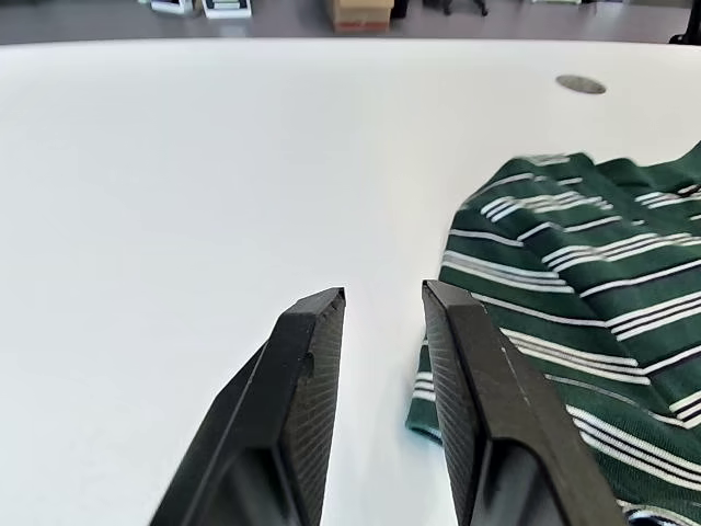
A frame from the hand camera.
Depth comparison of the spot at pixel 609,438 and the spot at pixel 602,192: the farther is the spot at pixel 602,192.
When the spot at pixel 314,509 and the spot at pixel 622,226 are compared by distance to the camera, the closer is the spot at pixel 314,509.
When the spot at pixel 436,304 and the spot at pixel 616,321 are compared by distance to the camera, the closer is the spot at pixel 436,304.
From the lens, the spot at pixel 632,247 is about 0.221 m away.
